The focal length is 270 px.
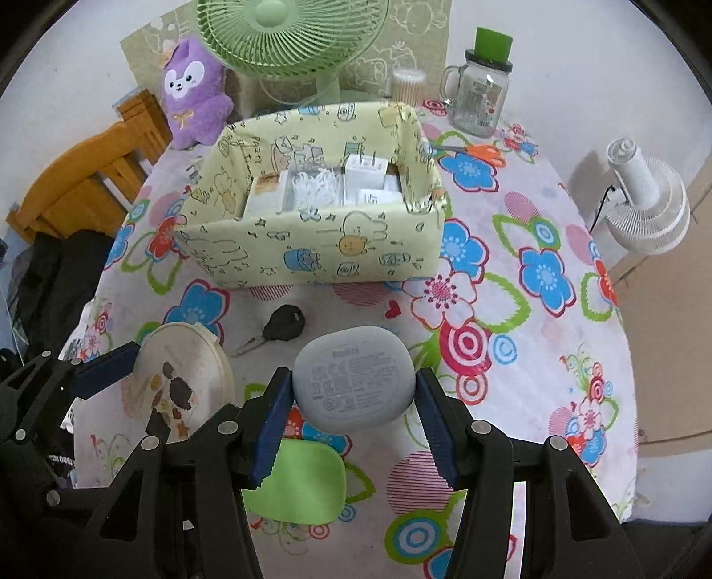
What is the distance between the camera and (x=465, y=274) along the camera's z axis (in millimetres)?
248

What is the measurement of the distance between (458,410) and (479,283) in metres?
0.188

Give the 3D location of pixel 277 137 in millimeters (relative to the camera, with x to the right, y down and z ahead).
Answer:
(-79, -173, 238)

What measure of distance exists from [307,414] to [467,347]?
0.530 feet

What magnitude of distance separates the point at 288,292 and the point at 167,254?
17.9 centimetres

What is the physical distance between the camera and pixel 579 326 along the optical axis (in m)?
0.218

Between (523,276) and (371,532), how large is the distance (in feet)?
0.909

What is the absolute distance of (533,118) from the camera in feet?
1.319

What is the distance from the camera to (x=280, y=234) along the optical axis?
0.563ft

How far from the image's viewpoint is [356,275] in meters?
0.227

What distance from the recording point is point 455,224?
272 millimetres

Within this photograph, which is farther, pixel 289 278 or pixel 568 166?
pixel 568 166

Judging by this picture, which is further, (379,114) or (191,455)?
(379,114)

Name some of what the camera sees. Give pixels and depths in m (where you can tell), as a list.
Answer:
- tan floor (668, 334)
- white fan (645, 209)
- round table (556, 312): 0.226 m
- plain white wall (579, 67)

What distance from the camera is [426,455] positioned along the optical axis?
18.6cm

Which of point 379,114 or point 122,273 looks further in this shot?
point 122,273

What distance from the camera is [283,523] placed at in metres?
0.166

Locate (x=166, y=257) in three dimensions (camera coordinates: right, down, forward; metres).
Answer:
(-0.231, -0.059, 0.277)
